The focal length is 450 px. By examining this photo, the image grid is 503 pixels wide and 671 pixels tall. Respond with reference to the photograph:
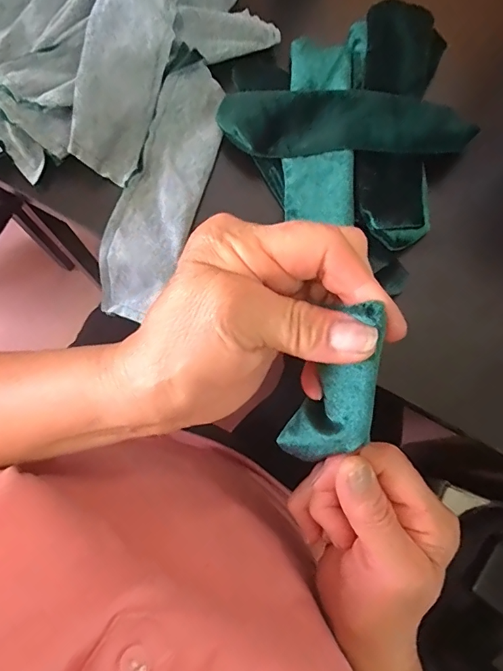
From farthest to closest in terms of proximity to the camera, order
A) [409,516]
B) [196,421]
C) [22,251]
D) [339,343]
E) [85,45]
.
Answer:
[22,251] > [85,45] > [409,516] > [196,421] > [339,343]

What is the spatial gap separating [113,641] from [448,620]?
44.4cm

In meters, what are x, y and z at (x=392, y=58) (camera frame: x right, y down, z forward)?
(0.097, -0.191, 0.309)

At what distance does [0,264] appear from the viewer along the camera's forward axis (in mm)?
1048

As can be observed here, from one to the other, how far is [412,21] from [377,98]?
0.070 metres

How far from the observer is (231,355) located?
174 millimetres

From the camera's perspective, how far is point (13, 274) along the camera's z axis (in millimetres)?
1073

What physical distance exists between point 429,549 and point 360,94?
27.4 cm

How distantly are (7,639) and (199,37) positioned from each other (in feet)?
1.140

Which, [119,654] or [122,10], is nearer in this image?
[119,654]

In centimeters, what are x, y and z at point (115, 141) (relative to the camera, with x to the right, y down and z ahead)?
(-9.0, -12.9, 29.7)

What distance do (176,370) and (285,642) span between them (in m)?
0.155

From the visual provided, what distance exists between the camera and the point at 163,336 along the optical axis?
0.597ft

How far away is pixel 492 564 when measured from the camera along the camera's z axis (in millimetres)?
495

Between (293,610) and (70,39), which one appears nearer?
(293,610)

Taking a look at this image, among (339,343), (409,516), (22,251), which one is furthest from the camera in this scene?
(22,251)

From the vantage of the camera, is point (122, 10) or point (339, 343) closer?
point (339, 343)

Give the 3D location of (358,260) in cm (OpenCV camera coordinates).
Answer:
(4.2, -3.0, 17.8)

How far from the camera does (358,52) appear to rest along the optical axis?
0.321 m

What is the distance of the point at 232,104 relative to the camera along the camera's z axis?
29.6 cm

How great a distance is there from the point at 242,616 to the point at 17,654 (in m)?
0.103

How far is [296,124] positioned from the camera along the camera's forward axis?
0.968 feet

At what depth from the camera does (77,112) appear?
27.9 cm
